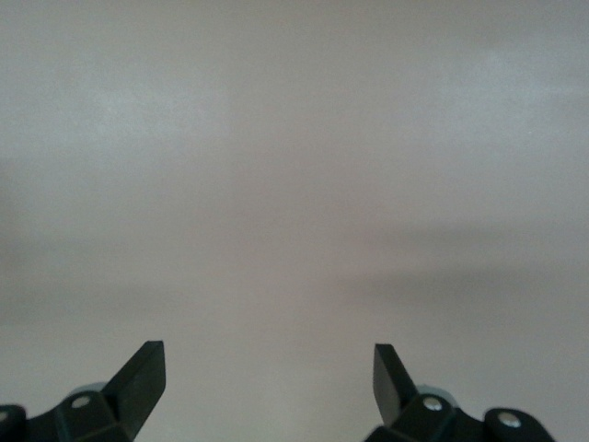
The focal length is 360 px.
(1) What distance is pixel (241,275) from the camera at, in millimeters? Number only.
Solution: 524
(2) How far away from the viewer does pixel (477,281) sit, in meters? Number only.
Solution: 0.526
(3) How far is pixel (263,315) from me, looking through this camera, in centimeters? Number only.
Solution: 53.5
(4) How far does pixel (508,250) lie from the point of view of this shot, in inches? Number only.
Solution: 20.4
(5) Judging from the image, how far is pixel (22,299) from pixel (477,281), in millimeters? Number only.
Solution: 682
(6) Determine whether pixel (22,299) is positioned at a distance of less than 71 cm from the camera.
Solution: yep
